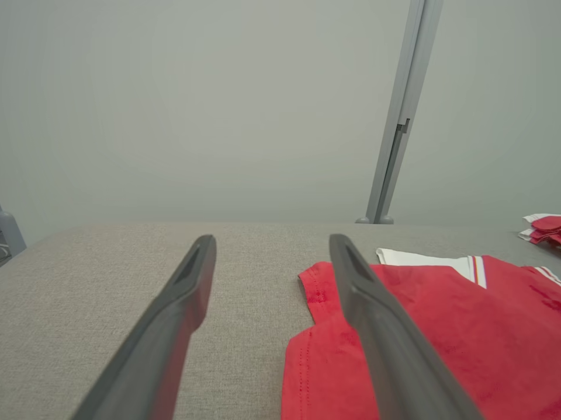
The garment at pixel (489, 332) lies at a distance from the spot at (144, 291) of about 13.0 inches.
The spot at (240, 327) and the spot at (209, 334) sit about 1.1 inches from each other.
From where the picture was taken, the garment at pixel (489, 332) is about 8.9 inches away.
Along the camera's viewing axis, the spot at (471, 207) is 32.8 inches out.
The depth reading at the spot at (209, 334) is 9.9 inches.
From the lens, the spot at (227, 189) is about 29.8 inches away.
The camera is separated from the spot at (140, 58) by 24.3 inches.
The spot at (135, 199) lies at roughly 29.6 inches from the camera.
